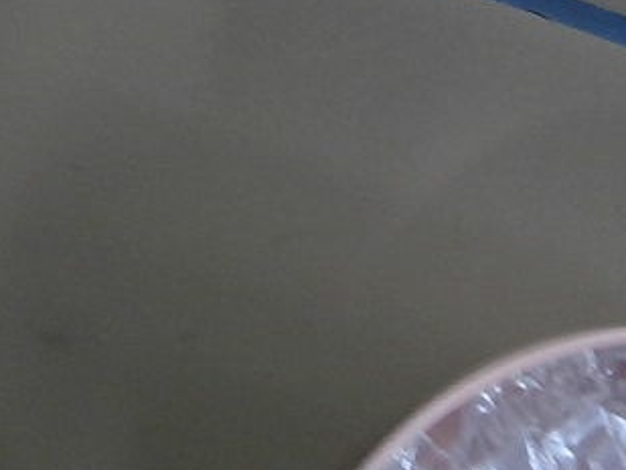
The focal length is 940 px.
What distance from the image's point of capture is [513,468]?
0.286m

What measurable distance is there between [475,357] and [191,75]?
0.143m

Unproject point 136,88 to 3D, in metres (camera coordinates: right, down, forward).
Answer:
(-0.063, -0.053, 0.340)

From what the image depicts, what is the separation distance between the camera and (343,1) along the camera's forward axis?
12.92 inches

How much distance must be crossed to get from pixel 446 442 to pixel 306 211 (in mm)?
95

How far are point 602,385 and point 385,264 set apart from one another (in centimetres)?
8.9

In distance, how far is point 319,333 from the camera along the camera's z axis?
342 millimetres

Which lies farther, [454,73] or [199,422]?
[199,422]

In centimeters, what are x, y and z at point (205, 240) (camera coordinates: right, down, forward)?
(-3.8, 0.2, 34.3)

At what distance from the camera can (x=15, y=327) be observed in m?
0.354

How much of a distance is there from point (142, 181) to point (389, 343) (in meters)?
0.106

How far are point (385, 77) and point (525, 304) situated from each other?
95mm

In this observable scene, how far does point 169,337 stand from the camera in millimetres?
348

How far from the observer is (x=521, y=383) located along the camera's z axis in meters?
0.290

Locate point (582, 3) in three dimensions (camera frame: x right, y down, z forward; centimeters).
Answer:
(9.5, -8.2, 31.9)

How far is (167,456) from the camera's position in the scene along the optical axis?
13.87 inches

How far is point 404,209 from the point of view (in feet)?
1.095

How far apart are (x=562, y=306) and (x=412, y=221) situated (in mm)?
62

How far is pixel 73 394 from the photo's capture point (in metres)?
0.354

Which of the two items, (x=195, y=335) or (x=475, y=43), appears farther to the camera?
(x=195, y=335)
